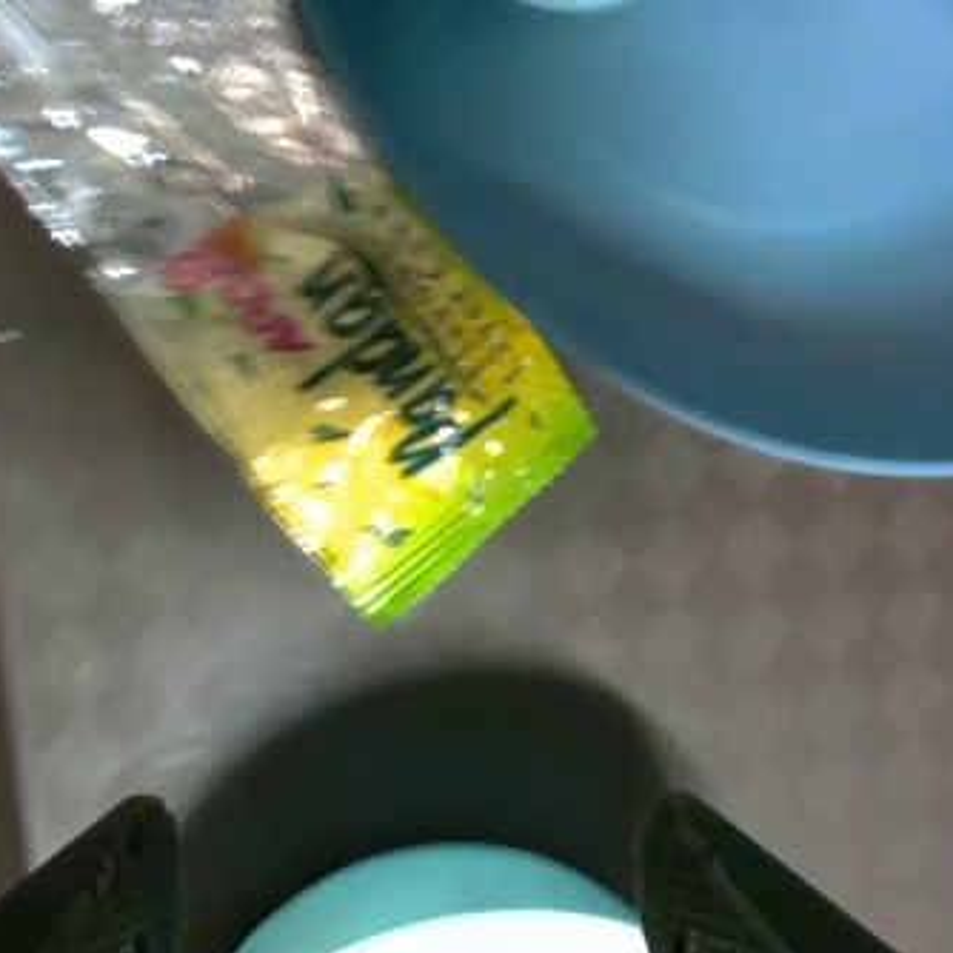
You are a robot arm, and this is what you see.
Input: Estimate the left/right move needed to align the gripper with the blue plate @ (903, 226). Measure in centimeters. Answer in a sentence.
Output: The lateral offset of the blue plate @ (903, 226) from the gripper fingertips is 9.7 centimetres right.
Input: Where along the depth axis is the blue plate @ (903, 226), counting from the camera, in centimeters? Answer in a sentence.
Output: The blue plate @ (903, 226) has a depth from the camera of 17.6 centimetres.
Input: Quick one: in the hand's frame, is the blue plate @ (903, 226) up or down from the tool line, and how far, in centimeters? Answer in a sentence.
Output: In the end effector frame, the vertical misalignment between the approach axis and the blue plate @ (903, 226) is 4.4 centimetres up.
